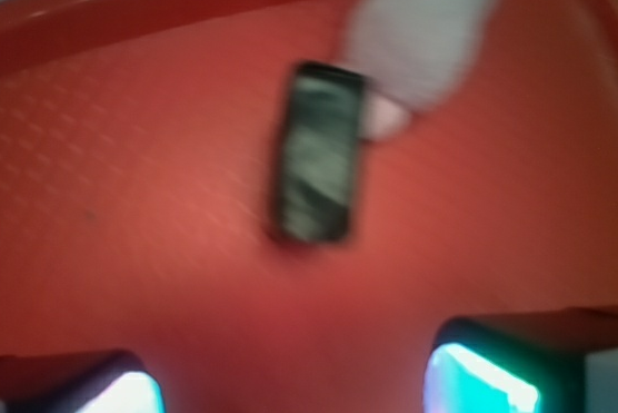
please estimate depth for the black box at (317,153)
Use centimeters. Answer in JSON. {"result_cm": 9.1}
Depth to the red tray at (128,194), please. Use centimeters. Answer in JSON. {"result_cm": 12.1}
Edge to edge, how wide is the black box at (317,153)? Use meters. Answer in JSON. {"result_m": 0.020}
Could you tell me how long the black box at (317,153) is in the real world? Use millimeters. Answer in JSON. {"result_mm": 46}
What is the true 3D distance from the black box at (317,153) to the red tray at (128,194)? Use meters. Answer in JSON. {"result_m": 0.069}
